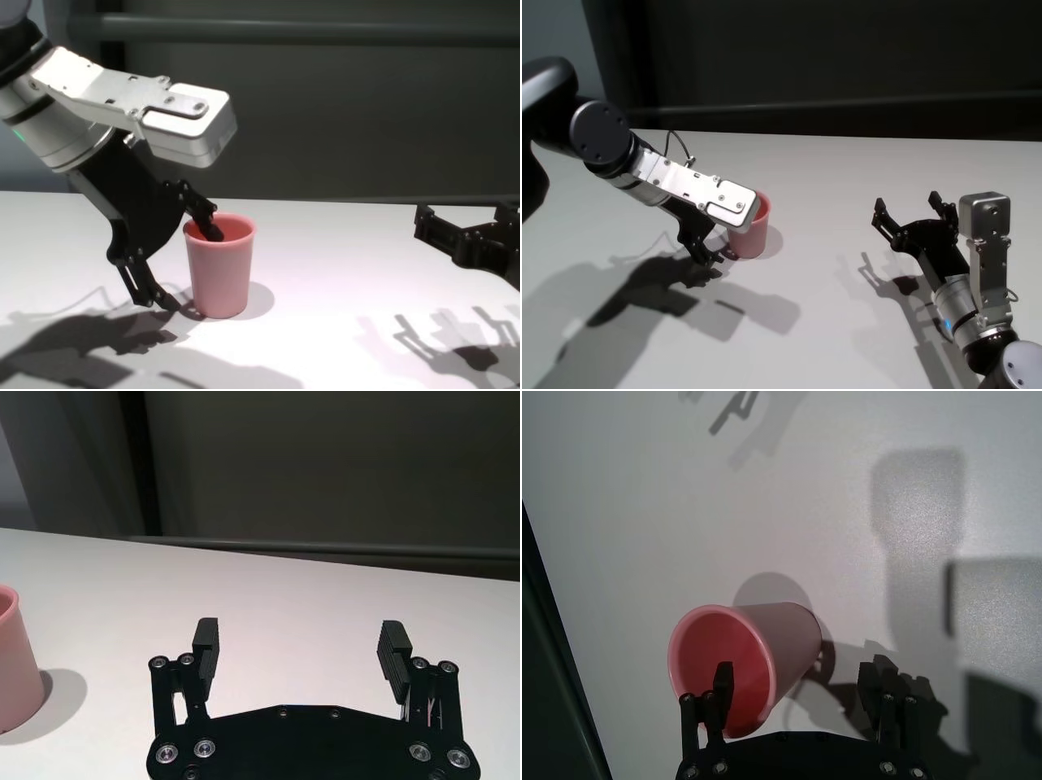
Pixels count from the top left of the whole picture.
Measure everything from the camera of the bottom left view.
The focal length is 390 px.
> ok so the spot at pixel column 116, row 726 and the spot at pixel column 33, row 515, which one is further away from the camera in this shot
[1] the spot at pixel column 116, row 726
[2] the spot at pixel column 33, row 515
[2]
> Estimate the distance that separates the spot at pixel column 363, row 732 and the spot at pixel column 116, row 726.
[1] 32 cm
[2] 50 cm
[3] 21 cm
[3]
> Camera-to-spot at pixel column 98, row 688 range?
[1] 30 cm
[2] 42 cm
[1]
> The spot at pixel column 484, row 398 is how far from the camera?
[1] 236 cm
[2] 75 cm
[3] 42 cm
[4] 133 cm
[2]
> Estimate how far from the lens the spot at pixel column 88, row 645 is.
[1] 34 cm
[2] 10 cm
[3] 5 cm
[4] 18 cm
[1]
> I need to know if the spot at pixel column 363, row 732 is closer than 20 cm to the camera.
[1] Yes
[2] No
[1]
